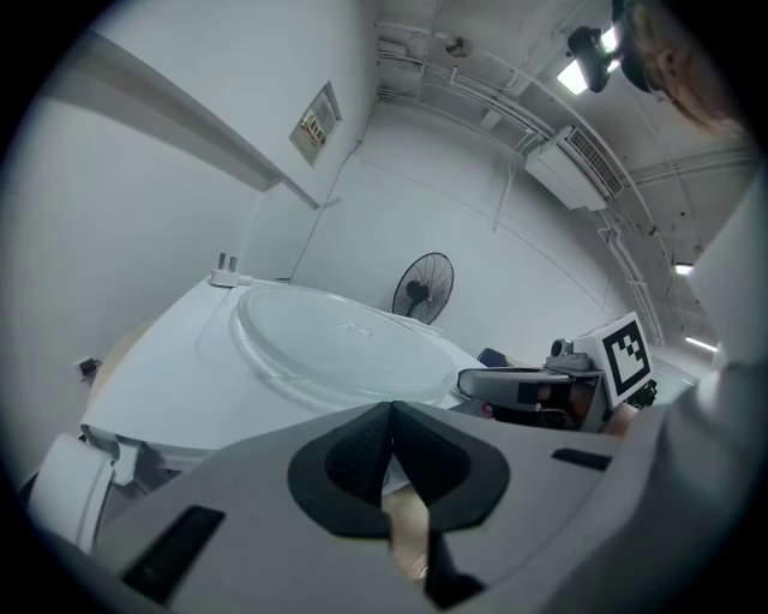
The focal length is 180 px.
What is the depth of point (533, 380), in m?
0.122
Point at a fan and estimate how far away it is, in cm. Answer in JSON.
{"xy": [425, 288], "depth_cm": 160.0}
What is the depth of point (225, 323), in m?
0.124
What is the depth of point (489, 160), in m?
1.537
